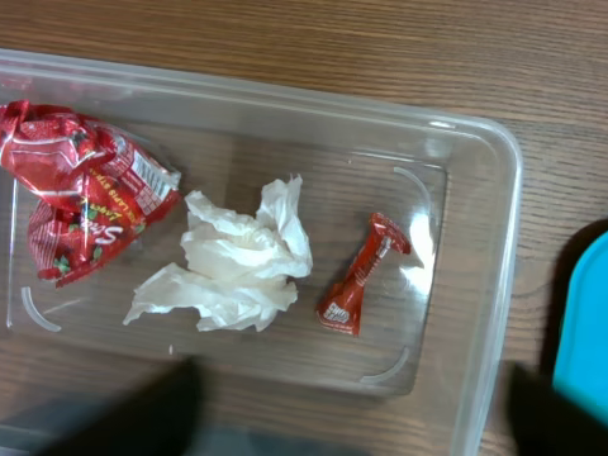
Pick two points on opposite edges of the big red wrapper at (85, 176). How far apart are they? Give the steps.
Actual size ≈ 9.5 cm
Opposite edges: (54, 105), (119, 252)
Size in the image = √((119 - 54)² + (252 - 105)²) = 161 px
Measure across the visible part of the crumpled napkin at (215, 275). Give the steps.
Actual size ≈ 8.1 cm
Opposite edges: (205, 196), (223, 329)
Size in the image = √((223 - 205)² + (329 - 196)²) = 134 px
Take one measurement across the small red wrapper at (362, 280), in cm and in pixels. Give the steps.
Actual size ≈ 7.7 cm
Opposite edges: (335, 329), (394, 226)
Size in the image = √((394 - 335)² + (329 - 226)²) = 119 px
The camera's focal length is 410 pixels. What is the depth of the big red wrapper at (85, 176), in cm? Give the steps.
Distance from the camera = focal length × actual size / size in the image = 410 × 9.5 / 161 = 24.2 cm
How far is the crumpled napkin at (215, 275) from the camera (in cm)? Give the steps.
Distance from the camera = focal length × actual size / size in the image = 410 × 8.1 / 134 = 24.8 cm
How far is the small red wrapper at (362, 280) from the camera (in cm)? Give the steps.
Distance from the camera = focal length × actual size / size in the image = 410 × 7.7 / 119 = 26.5 cm
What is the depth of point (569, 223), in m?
0.265
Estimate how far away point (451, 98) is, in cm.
26.1
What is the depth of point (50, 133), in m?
0.241
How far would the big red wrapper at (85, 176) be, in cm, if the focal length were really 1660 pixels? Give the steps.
Distance from the camera = focal length × actual size / size in the image = 1660 × 9.5 / 161 = 98.0 cm
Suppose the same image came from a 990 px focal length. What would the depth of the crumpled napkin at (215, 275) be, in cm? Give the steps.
Distance from the camera = focal length × actual size / size in the image = 990 × 8.1 / 134 = 59.8 cm
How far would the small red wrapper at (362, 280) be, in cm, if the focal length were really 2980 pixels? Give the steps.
Distance from the camera = focal length × actual size / size in the image = 2980 × 7.7 / 119 = 192.8 cm
